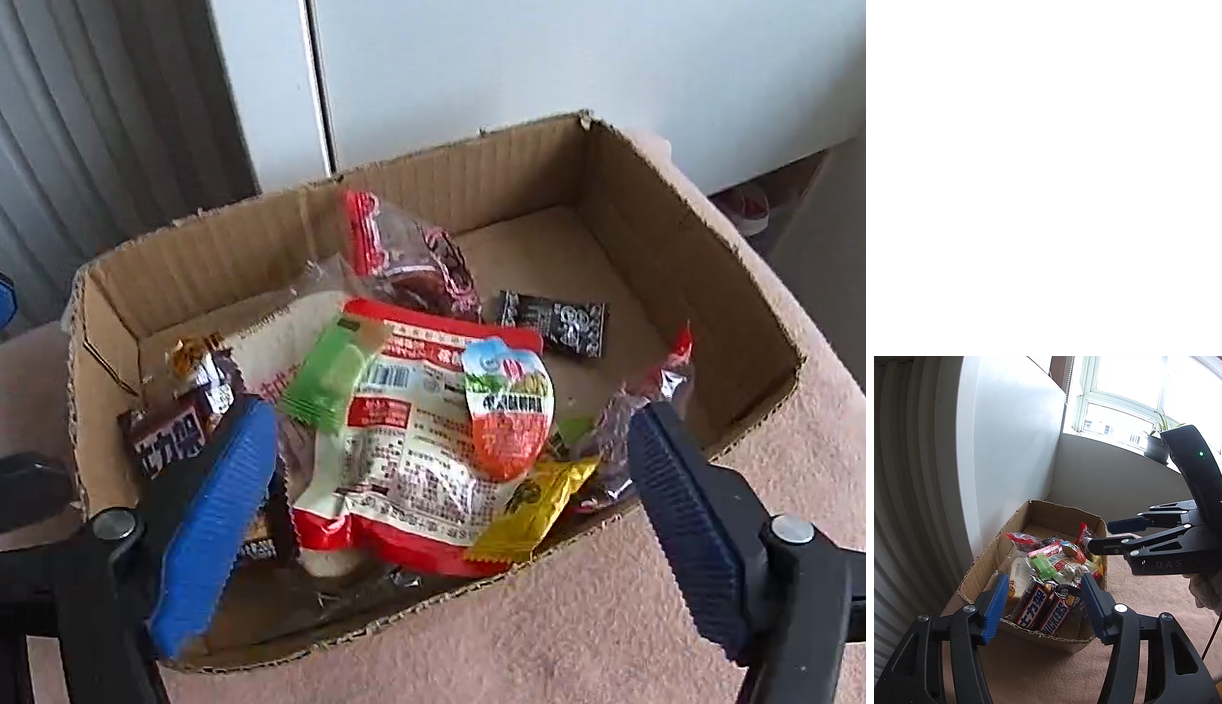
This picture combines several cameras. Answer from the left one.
Please tell me the depth of the cardboard box at pixel x=686, y=260 as seen from the camera. No need to be exact. Don't use digits. Answer: Two hundred seventy-eight millimetres
Estimate how far from the lens the large red-and-white pouch at pixel x=415, y=463 is. No need to be exact. Don't use digits. Answer: Two hundred eleven millimetres
Estimate how far from the lens the spot at x=199, y=680 is. No need to be exact. Don't use digits. Answer: Two hundred nine millimetres
Need the camera-distance difference: the spot at x=43, y=107 minus the yellow sachet at pixel x=532, y=507. No need to be exact. Don't use digits. Answer: One hundred twenty-five millimetres
What is the depth value of the small jelly cup at pixel x=510, y=410? No need to be exact. Don't use digits. Answer: Two hundred twenty millimetres
